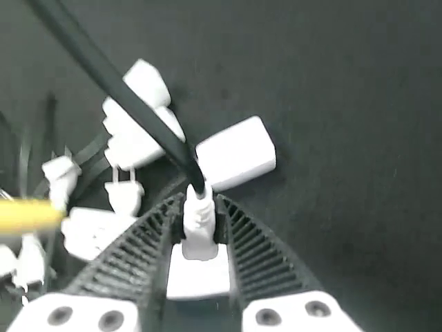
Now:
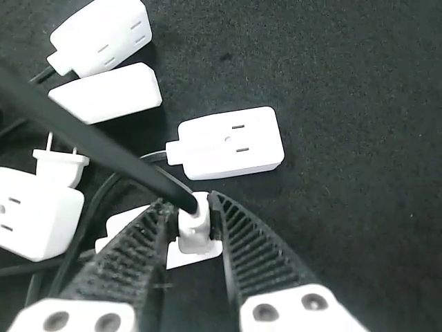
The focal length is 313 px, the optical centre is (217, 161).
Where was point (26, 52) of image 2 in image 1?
[90, 127]
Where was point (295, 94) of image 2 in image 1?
[281, 106]
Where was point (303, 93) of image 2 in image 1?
[287, 104]
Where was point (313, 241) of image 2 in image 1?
[316, 211]
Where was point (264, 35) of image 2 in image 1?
[250, 71]
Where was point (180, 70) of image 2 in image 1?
[193, 112]
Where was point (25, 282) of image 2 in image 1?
hidden
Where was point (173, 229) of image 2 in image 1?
on the gripper
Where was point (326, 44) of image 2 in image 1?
[298, 64]
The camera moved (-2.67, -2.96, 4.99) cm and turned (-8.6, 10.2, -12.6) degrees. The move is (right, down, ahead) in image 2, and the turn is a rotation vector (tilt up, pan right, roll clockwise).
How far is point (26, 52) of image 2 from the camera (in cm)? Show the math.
Match in image 1: (90, 127)
Lens distortion: small
Without the rotation = (90, 127) rotated by (8.6, -10.2, 12.6) degrees = (31, 35)
Shift in y = 35 - 52 = -17 px
Pixels from centre = 35 - 161 = -126 px
Depth = (focal length * move down - pixels from centre * move ahead) / shift = (313 * (-2.96) - (-126) * 4.99) / (-17) = (-926.48 - (-628.74)) / (-17) = -297.74 / (-17) = 17.5 cm
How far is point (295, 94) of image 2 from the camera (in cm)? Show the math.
Match in image 1: (281, 106)
Lens distortion: small
Without the rotation = (281, 106) rotated by (8.6, -10.2, 12.6) degrees = (242, 68)
Shift in x = 242 - 295 = -53 px
Pixels from centre = 242 - 217 = 25 px
Depth = (focal length * move right - pixels from centre * move ahead) / shift = (313 * (-2.67) - 25 * 4.99) / (-53) = (-835.71 - 124.75) / (-53) = -960.46 / (-53) = 18.1 cm
